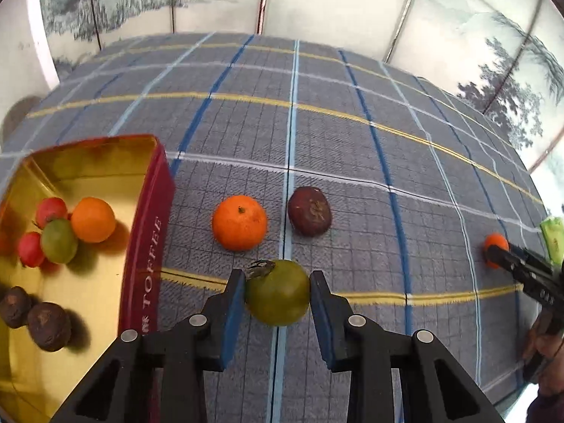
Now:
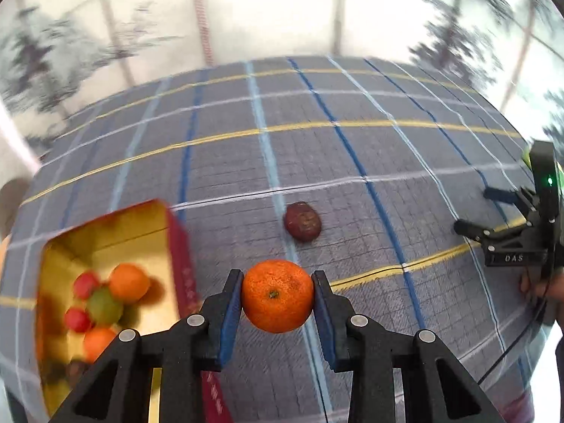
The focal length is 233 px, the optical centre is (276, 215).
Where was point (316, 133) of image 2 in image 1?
[349, 125]
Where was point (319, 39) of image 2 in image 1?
[374, 44]
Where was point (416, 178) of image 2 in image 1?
[441, 206]
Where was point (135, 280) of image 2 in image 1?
[100, 219]
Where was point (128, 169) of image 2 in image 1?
[138, 105]
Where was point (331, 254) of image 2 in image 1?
[332, 259]
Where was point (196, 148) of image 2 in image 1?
[216, 103]
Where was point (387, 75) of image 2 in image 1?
[432, 98]
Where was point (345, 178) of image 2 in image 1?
[368, 180]
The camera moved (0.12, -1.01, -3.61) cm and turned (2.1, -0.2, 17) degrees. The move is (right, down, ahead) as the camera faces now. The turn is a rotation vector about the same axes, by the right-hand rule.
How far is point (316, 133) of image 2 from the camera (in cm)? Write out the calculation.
In image 1: (349, 125)
Lens distortion: too large to triangulate
Depth ≈ 29.7 cm
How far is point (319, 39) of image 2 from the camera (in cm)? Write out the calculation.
In image 1: (374, 44)
Lens distortion: too large to triangulate
Depth ≈ 69.6 cm
